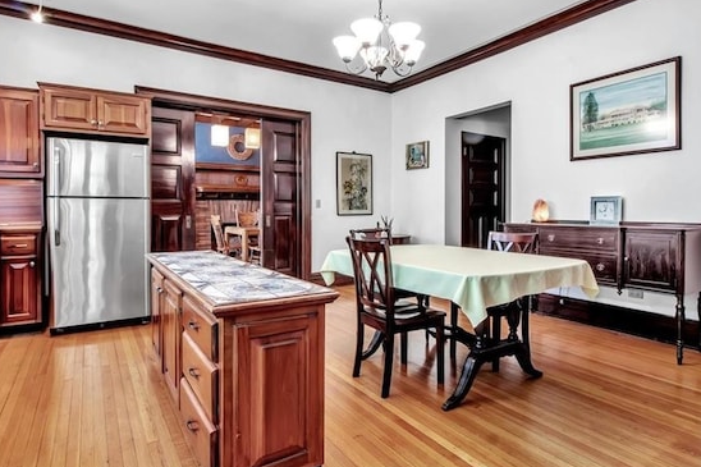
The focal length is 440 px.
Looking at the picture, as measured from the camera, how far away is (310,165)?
19.3ft

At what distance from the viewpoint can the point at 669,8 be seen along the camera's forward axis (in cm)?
345

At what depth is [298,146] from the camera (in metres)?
5.87

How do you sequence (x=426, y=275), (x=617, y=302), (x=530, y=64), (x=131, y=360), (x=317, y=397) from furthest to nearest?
1. (x=530, y=64)
2. (x=617, y=302)
3. (x=131, y=360)
4. (x=426, y=275)
5. (x=317, y=397)

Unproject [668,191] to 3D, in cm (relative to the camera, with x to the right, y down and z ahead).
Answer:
(261, -35, 349)

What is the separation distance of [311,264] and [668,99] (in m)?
4.24

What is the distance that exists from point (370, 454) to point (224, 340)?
94 cm

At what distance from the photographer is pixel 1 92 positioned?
12.7 ft

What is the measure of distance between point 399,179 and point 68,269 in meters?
4.29

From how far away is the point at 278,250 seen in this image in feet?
19.2

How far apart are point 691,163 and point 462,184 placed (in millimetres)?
2887

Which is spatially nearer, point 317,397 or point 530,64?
point 317,397

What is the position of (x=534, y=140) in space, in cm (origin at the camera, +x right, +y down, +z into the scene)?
(196, -99, 460)

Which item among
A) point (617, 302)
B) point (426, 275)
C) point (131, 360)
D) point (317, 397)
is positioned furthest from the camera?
point (617, 302)

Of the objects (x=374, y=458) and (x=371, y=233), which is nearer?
(x=374, y=458)

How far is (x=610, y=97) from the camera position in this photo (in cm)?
385

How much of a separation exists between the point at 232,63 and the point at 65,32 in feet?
5.35

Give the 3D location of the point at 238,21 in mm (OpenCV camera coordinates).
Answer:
(-1108, -2111, 4399)

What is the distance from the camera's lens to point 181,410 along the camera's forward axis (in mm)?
2072

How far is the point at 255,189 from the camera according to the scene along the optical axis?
30.2ft

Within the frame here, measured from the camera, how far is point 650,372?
9.26 ft

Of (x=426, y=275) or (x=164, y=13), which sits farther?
(x=164, y=13)

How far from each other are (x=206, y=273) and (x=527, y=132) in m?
3.85
